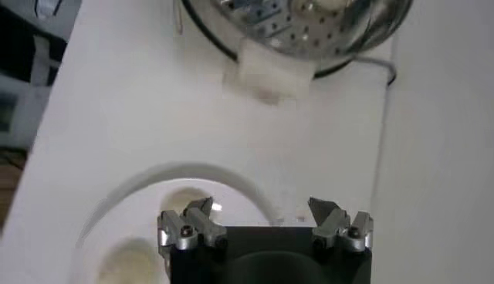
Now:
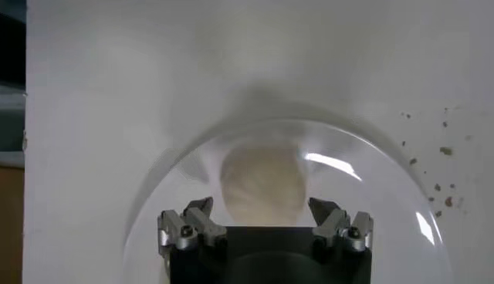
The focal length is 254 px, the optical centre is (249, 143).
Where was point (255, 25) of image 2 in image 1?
[215, 109]
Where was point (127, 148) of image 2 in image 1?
[111, 171]
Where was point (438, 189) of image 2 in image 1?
hidden
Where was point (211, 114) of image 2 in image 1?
[173, 160]
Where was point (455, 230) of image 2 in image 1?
hidden
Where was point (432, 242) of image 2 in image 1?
hidden
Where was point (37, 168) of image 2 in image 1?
[40, 173]
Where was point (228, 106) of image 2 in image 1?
[186, 157]
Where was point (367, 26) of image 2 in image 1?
[284, 126]
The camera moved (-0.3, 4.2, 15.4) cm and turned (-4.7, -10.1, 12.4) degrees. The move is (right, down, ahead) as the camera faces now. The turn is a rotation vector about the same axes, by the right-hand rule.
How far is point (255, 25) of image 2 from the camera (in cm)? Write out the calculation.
Same point in image 1: (215, 109)
Lens distortion: small
Corrected for the turn = (215, 109) rotated by (4.7, 10.1, -12.4) degrees = (251, 91)
Disparity in y = 91 − 25 = 66 px
Pixels from centre = 91 − 143 = -52 px
Depth = (focal length × move down − pixels from centre × move ahead) / disparity = (254 × 4.2 − (-52) × 15.4) / 66 = (1066.8 − (-800.8)) / 66 = 1867.6 / 66 = 28.3 cm
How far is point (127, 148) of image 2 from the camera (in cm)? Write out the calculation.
Same point in image 1: (111, 171)
Lens distortion: small
Corrected for the turn = (111, 171) rotated by (4.7, 10.1, -12.4) degrees = (171, 171)
Disparity in x = 171 − 127 = 44 px
Pixels from centre = 171 − 249 = -78 px
Depth = (focal length × move right − pixels from centre × move ahead) / disparity = (254 × (-0.3) − (-78) × 15.4) / 44 = (-76.2 − (-1201.2)) / 44 = 1125 / 44 = 25.6 cm
